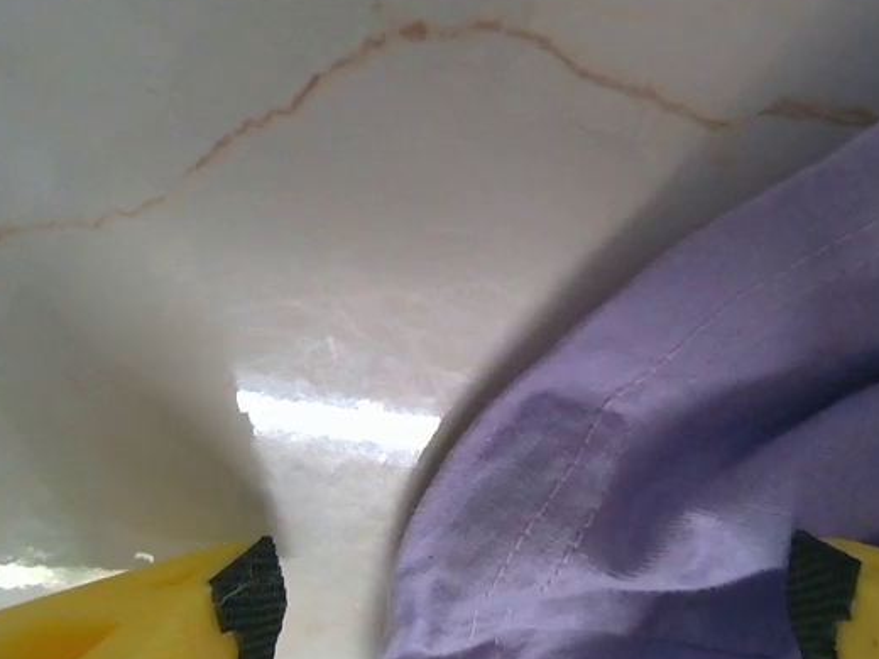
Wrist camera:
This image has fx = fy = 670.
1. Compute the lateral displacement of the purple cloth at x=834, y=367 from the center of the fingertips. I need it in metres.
The side-to-side move that centers the gripper on the purple cloth at x=834, y=367 is 0.043 m right.
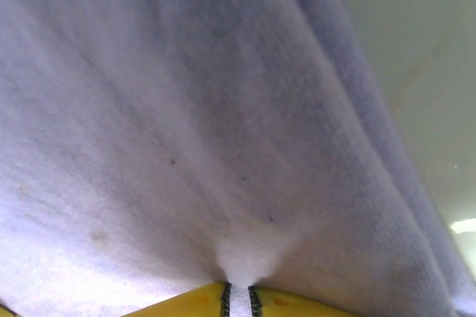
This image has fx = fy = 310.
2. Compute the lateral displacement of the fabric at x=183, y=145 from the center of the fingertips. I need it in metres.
The side-to-side move that centers the gripper on the fabric at x=183, y=145 is 0.014 m left.
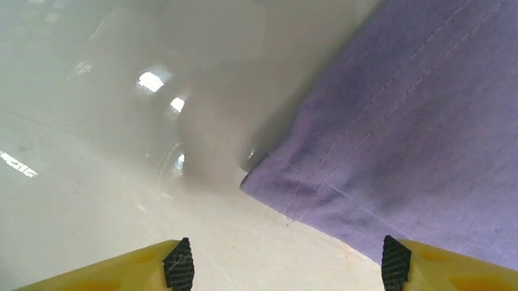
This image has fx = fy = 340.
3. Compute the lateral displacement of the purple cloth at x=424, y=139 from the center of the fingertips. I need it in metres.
The side-to-side move that centers the gripper on the purple cloth at x=424, y=139 is 0.040 m right.
